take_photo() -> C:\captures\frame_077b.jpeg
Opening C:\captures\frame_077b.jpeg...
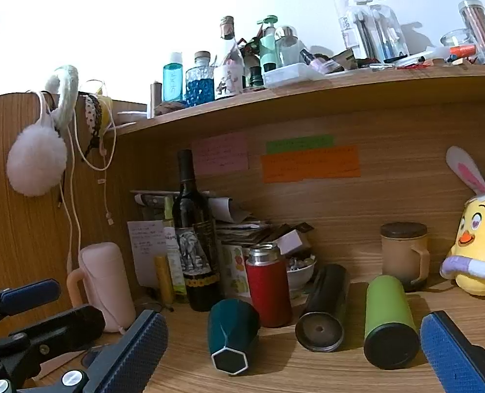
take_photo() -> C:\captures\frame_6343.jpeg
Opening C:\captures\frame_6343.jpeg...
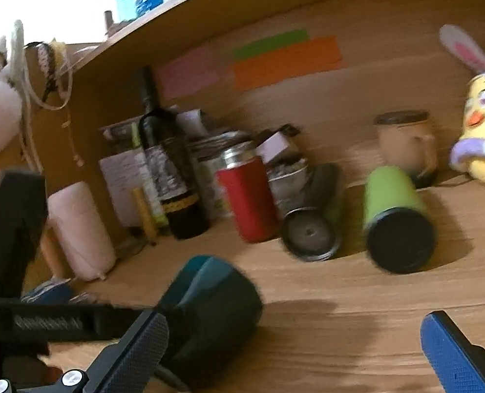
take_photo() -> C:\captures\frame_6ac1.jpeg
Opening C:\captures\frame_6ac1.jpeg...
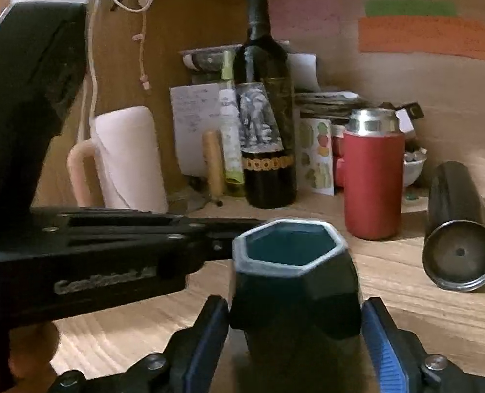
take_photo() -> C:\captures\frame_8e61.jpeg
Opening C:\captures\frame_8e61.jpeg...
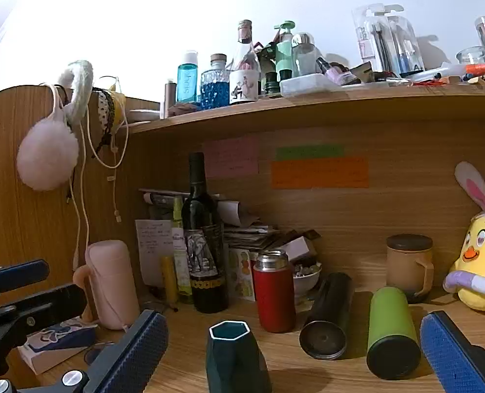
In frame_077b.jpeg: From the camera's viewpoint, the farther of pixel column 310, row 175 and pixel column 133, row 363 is pixel column 310, row 175.
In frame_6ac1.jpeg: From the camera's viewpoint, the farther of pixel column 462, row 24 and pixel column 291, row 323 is pixel column 462, row 24.
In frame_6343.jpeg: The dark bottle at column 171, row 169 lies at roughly 46.8 cm from the camera.
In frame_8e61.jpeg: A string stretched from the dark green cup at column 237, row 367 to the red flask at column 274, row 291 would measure 17.4 cm.
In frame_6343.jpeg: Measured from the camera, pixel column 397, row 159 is 40.7 cm away.
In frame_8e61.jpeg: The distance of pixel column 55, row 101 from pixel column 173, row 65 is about 44.2 cm.
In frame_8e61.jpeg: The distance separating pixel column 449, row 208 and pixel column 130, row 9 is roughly 113.8 cm.
